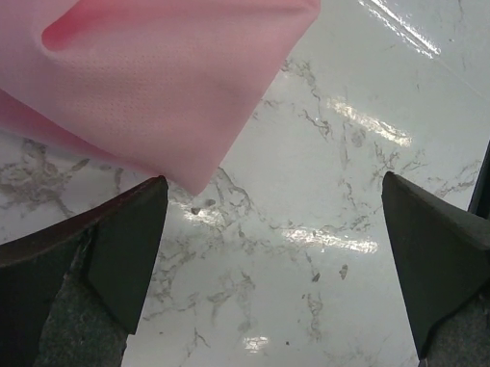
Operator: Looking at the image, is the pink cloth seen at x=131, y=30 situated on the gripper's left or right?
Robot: Left
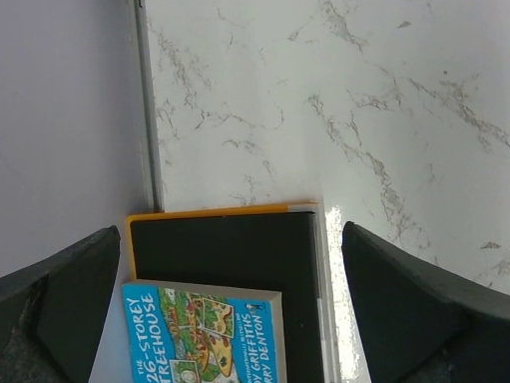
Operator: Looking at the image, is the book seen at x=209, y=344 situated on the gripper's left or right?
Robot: Left
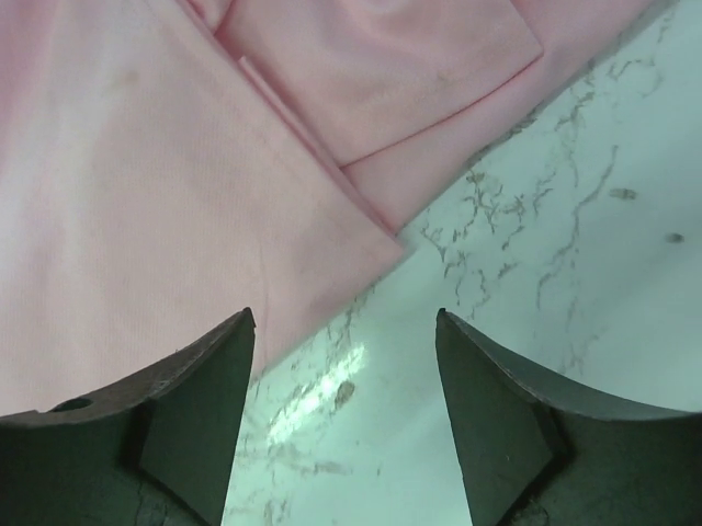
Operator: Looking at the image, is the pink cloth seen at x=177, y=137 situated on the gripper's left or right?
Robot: Left
